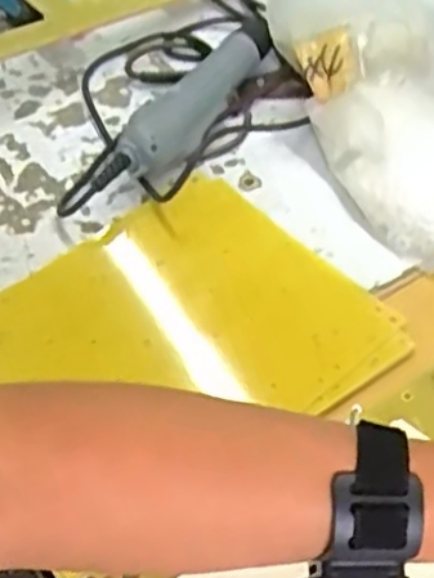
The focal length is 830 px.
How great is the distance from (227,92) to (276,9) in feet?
0.23

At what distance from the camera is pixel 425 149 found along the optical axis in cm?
54.6

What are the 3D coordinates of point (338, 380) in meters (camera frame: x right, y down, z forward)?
(0.072, 0.054, 0.484)

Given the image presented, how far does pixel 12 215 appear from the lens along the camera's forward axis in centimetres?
58.8

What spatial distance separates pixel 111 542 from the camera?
314 mm

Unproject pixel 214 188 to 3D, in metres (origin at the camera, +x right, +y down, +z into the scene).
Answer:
(-0.002, -0.071, 0.600)

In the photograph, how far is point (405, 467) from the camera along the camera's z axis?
12.65 inches

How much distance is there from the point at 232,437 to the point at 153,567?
0.201ft

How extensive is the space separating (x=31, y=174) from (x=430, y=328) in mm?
308

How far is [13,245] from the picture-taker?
22.48 inches

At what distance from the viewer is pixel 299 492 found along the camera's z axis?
0.32m

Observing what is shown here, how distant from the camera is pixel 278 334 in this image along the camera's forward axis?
19.65 inches

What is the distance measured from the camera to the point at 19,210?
590mm

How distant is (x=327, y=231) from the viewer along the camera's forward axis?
0.58m

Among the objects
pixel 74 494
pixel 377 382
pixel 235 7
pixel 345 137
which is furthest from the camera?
pixel 235 7

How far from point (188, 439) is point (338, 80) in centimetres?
33.7

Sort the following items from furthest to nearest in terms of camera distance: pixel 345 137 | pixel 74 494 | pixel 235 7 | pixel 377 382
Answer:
pixel 235 7
pixel 345 137
pixel 377 382
pixel 74 494

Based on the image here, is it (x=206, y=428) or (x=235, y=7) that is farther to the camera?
(x=235, y=7)

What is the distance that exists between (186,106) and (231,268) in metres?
0.15

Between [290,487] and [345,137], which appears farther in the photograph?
[345,137]

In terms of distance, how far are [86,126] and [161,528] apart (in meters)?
0.41

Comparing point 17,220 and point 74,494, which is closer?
point 74,494

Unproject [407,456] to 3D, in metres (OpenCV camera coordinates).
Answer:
(0.076, 0.067, 0.322)
